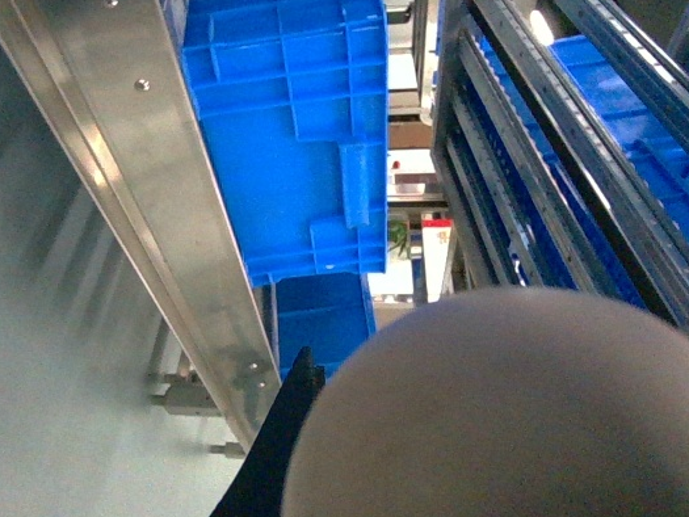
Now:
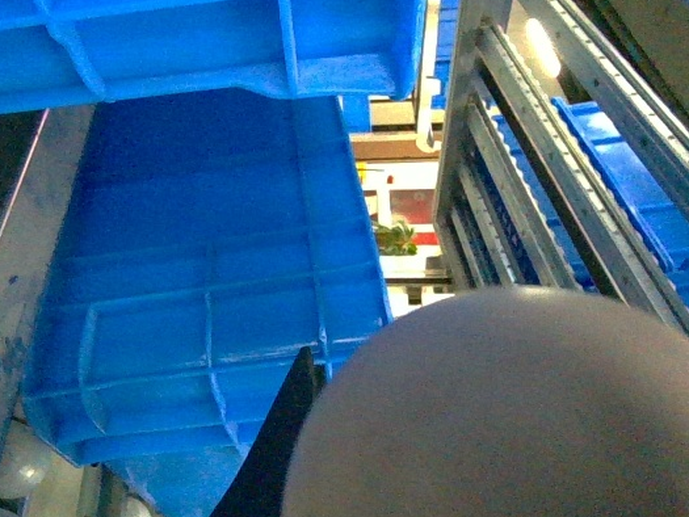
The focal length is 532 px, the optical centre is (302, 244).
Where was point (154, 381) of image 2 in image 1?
[250, 50]
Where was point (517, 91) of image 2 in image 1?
[497, 12]
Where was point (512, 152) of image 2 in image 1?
[500, 79]
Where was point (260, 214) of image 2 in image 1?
out of view
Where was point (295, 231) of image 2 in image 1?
out of view
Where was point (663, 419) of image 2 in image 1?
on the gripper
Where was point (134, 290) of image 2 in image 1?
[236, 8]
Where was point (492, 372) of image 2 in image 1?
on the gripper
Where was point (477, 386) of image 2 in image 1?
on the gripper
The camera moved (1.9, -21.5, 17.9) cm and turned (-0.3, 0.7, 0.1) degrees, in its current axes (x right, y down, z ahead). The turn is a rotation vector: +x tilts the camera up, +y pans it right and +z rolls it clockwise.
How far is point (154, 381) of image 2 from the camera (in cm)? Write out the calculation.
In image 1: (250, 50)
Lens distortion: small
Without the rotation = (250, 50) rotated by (0.3, -0.7, -0.1) degrees = (243, 47)
Parallax in y = 47 - 381 = -334 px
Pixels from centre = 47 - 244 = -197 px
Depth = (focal length * move down - pixels from centre * move ahead) / parallax = (532 * (-21.5) - (-197) * 17.9) / (-334) = (-11438 - (-3526.3)) / (-334) = -7911.7 / (-334) = 23.7 cm
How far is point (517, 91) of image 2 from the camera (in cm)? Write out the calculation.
In image 1: (497, 12)
Lens distortion: small
Without the rotation = (497, 12) rotated by (0.3, -0.7, -0.1) degrees = (490, 9)
Parallax in y = 9 - 91 = -82 px
Pixels from centre = 9 - 244 = -235 px
Depth = (focal length * move down - pixels from centre * move ahead) / parallax = (532 * (-21.5) - (-235) * 17.9) / (-82) = (-11438 - (-4206.5)) / (-82) = -7231.5 / (-82) = 88.2 cm
